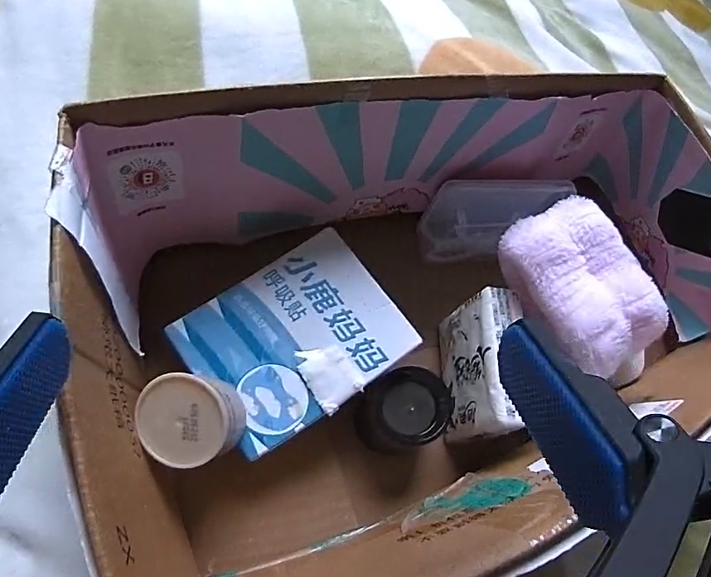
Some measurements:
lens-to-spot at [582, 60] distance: 16.9 inches.
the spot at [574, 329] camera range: 7.7 inches.
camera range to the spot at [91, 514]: 4.1 inches.
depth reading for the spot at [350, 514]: 8.3 inches.
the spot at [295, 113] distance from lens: 7.0 inches.
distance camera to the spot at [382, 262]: 10.3 inches.
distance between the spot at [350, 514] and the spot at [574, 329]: 4.7 inches.
